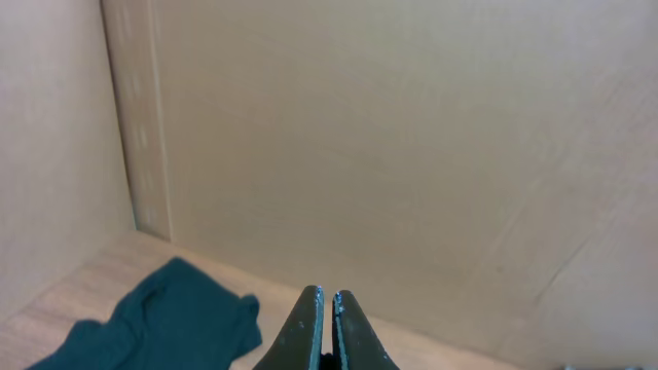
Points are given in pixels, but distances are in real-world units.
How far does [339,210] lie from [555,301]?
1.519ft

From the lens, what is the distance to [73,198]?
641mm

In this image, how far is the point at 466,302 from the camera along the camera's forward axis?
70.2 centimetres

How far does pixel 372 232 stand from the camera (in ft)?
2.18

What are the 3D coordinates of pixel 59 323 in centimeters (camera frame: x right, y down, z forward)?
(-48.9, 24.8, 59.6)

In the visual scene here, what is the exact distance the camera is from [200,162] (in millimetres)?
675

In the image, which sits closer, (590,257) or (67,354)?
(67,354)

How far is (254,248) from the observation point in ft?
2.51

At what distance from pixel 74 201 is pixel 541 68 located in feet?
2.74

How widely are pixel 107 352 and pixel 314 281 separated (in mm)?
406

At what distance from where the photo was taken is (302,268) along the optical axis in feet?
2.50

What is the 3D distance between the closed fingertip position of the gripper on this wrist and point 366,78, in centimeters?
46.9

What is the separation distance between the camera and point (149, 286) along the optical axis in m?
0.68

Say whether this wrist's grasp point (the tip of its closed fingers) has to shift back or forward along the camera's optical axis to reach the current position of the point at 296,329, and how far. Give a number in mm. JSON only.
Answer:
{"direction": "back", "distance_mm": 27}

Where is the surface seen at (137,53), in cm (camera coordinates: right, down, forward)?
(-34.1, -23.3, 58.4)

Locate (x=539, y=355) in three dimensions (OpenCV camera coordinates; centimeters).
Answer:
(46.2, 37.5, 73.0)

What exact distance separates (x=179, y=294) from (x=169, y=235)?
17.7cm

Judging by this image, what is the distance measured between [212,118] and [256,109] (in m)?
0.10

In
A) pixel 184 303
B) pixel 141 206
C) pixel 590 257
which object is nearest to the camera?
pixel 590 257

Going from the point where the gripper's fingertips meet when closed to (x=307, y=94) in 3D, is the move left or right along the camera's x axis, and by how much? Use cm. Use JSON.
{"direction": "left", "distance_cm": 3.6}

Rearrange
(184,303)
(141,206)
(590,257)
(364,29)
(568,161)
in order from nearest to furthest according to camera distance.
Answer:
(364,29) → (568,161) → (590,257) → (184,303) → (141,206)

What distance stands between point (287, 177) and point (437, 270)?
35.6 cm

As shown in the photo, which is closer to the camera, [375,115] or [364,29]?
[364,29]

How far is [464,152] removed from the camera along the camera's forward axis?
54.2 cm

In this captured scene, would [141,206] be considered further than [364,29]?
Yes

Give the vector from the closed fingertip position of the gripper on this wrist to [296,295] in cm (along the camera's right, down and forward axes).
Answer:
(-7.9, 22.5, 69.1)

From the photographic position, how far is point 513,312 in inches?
27.11
